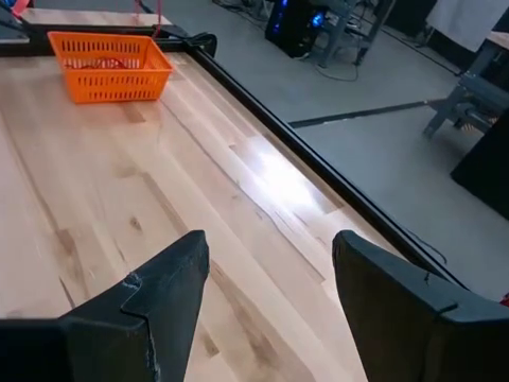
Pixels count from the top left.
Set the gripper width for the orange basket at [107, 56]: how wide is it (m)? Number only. 0.166
